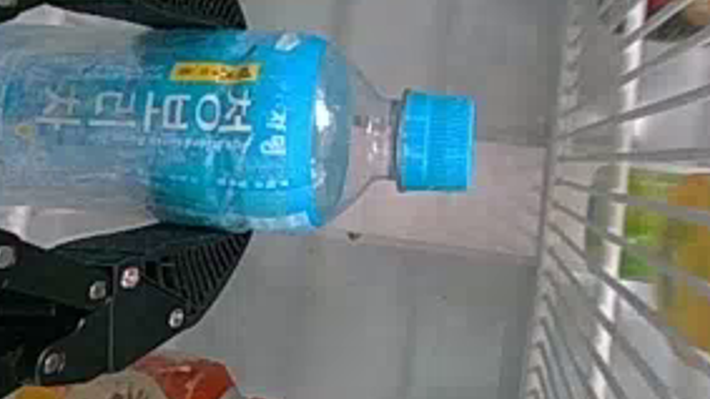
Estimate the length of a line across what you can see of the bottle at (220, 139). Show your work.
Actual span ≈ 6.0 cm
Endpoints: (217, 226), (225, 31)
Span in the image = √((225 − 217)² + (226 − 31)²) = 195 px
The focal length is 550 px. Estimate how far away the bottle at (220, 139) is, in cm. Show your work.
Depth = focal length × actual span / span in the image = 550 × 6.0 / 195 = 16.9 cm
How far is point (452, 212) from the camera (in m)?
0.420
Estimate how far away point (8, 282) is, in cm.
9.8
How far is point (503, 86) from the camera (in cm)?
42.8
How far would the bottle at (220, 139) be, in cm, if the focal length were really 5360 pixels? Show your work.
Depth = focal length × actual span / span in the image = 5360 × 6.0 / 195 = 164.9 cm
